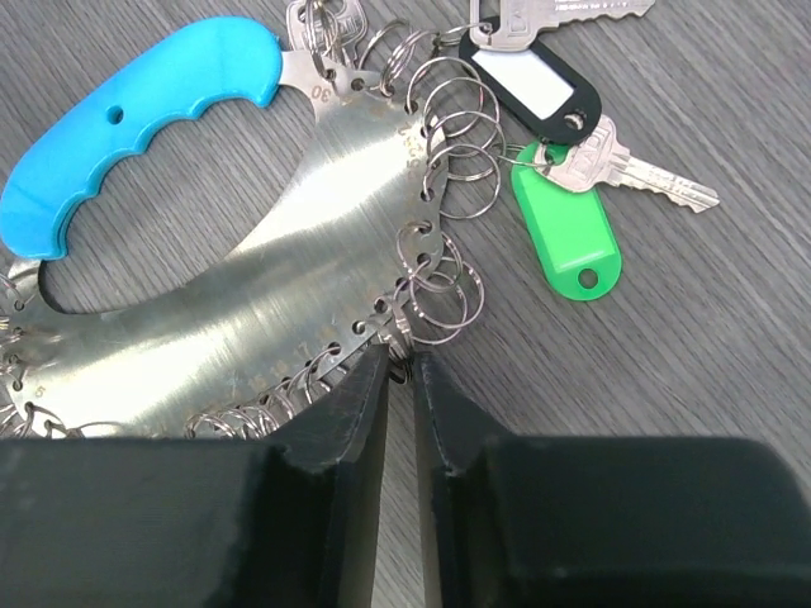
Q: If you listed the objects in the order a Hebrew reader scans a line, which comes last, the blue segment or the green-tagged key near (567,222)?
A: the blue segment
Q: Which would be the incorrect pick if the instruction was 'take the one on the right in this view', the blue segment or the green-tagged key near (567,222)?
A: the blue segment
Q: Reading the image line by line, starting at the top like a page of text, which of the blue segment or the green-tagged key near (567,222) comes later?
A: the green-tagged key
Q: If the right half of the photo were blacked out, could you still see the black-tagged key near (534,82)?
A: no
